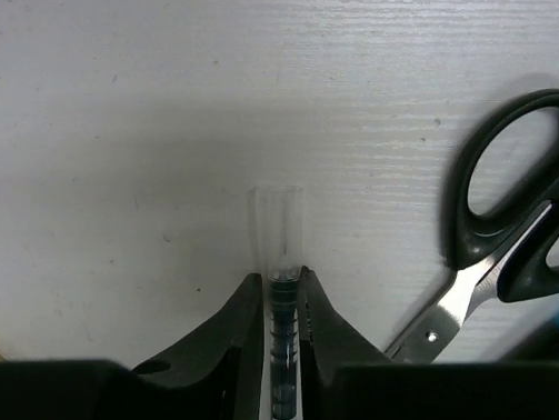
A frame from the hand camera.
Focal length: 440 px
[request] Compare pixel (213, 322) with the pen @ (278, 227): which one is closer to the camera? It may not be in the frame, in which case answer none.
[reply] pixel (213, 322)
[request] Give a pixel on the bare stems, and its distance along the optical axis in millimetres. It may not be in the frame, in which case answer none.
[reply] none
